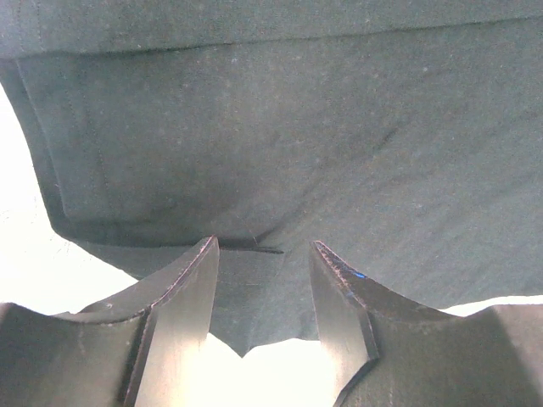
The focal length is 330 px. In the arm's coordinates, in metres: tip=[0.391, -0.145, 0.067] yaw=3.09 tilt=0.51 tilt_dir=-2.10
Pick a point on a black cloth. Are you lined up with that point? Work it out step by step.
Black cloth: pixel (348, 129)
Where the gripper would land: (241, 203)
Error right in the image: about 0.062 m
Error up in the image: about 0.040 m
Image right, in the arm's axes = (cos(yaw), sin(yaw)) = (cos(3.09), sin(3.09)) = (-0.999, 0.052)
Image up, in the arm's axes = (-sin(yaw), cos(yaw)) = (-0.052, -0.999)
Move = error right * image right + error up * image up = 0.062 * (-0.999, 0.052) + 0.040 * (-0.052, -0.999) = (-0.064, -0.037) m
Goal = tip + move = (0.391, -0.145) + (-0.064, -0.037) = (0.327, -0.182) m
Length of the move = sqrt((-0.064)^2 + (-0.037)^2) = 0.074 m
Lined up (within 0.02 m)? 0.074 >= 0.02, so no
